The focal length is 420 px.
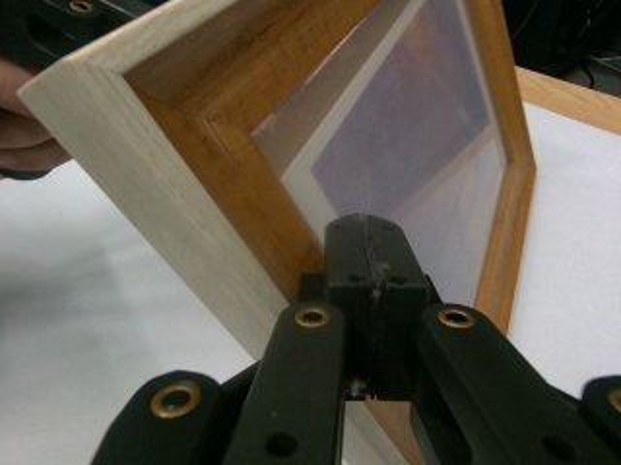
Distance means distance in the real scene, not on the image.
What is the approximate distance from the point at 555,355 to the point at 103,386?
0.244m

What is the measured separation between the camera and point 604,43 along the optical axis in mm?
1634

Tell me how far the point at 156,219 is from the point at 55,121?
2.5 centimetres

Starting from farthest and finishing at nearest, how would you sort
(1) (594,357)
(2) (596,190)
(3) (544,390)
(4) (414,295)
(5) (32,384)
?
(2) (596,190) → (5) (32,384) → (1) (594,357) → (4) (414,295) → (3) (544,390)

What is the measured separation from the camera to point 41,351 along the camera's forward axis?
0.842 feet

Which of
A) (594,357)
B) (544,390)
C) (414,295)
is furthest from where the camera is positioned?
(594,357)

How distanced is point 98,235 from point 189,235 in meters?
0.279

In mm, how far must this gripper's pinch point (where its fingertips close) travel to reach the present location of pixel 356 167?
47

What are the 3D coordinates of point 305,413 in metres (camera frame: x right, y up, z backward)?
(-0.001, -0.022, -0.052)

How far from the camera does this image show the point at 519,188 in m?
0.294

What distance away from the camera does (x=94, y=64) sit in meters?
0.069

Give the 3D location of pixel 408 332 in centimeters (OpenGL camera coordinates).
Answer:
(1.8, -1.9, -7.8)

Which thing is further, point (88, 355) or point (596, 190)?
point (596, 190)

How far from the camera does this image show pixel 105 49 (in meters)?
0.071

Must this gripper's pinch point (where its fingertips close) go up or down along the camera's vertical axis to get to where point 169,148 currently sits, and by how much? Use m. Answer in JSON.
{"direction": "up", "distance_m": 0.022}

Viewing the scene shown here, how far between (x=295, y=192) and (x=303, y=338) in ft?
0.190

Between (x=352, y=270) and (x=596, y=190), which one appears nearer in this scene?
(x=352, y=270)

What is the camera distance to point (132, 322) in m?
0.264

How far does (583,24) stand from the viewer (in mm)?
1519

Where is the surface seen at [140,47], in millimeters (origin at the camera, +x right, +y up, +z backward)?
(-29, 32, -73)

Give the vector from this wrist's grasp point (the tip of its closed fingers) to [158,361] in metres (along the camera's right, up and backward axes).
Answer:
(-0.098, -0.067, -0.130)

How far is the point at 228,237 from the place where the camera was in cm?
8.6

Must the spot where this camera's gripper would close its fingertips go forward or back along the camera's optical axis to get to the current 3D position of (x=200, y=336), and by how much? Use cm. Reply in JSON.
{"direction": "forward", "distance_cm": 13.9}

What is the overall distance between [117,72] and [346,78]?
9.4 cm

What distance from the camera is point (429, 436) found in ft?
0.227

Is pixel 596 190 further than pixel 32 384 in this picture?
Yes

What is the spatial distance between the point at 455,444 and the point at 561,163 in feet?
1.052
